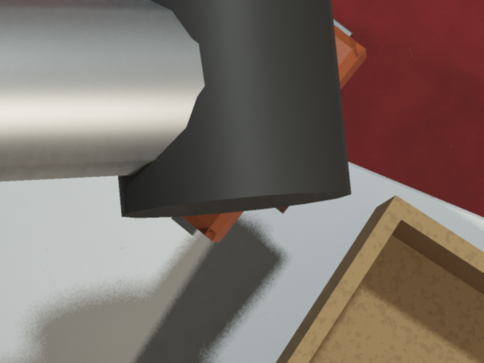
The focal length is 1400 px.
**Question:** How much distance separates the camera from point column 397, row 246?
Options: 62.0 cm | 93.8 cm
**Answer:** 93.8 cm

**Question:** distance camera point column 69, row 318
Options: 19.8 cm | 43.1 cm | 93.7 cm
**Answer:** 93.7 cm

**Question:** does point column 104, row 159 sit closer to the lens than point column 305, row 330 does
Options: No | Yes
**Answer:** Yes

**Question:** what depth is point column 326, row 78 at
Options: 102.2 cm | 51.2 cm
**Answer:** 51.2 cm

**Question:** From the camera, how far is point column 105, row 173?
Options: 8.2 cm | 15.0 cm | 27.4 cm | 50.0 cm
**Answer:** 50.0 cm

